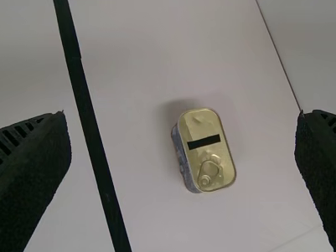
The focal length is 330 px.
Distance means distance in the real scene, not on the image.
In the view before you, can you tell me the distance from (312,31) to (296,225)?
0.908ft

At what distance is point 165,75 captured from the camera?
1.519ft

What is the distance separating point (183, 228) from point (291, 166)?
18.4cm

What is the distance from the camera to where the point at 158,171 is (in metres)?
0.426

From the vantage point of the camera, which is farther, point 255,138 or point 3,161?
point 255,138

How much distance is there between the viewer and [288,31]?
19.28 inches

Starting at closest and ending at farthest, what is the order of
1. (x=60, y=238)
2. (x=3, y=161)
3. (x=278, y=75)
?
(x=3, y=161)
(x=60, y=238)
(x=278, y=75)

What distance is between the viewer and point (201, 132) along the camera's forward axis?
40.3cm

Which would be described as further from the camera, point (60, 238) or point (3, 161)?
point (60, 238)

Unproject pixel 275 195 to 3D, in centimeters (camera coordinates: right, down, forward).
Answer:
(15.0, 9.7, 45.4)

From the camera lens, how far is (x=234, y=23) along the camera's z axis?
1.695 feet

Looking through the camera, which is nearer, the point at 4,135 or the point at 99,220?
the point at 4,135

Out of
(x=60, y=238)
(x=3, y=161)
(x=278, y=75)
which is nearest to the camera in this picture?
(x=3, y=161)

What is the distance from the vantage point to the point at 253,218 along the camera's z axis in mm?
439

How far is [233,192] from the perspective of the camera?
0.442 m

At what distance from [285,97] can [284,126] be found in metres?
0.049

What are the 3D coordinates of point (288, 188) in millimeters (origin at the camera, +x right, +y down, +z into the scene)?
(171, 90, 462)

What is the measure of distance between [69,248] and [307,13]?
42.9 cm

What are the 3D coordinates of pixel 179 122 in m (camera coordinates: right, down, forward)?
(0.015, -0.004, 0.400)

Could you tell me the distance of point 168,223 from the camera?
0.413m

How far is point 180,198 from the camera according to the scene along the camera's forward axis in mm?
424

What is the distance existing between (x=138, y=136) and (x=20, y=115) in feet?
0.457

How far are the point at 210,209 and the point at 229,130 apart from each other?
0.112 metres
